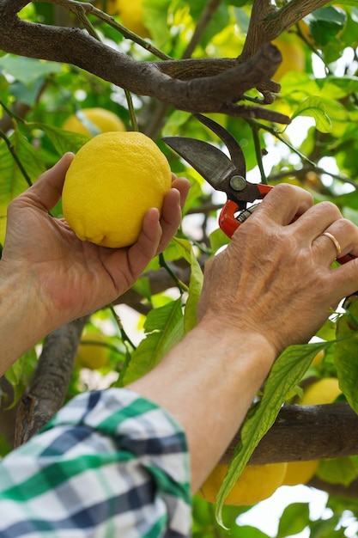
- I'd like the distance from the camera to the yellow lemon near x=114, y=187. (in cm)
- approximately 77.5 cm
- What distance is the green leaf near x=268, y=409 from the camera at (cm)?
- approximately 76.9 cm
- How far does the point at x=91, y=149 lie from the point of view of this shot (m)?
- approximately 0.790 m
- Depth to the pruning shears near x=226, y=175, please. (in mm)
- approximately 823 mm
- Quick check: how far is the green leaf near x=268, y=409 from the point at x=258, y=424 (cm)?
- approximately 1.2 cm
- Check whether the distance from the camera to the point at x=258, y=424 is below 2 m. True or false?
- true
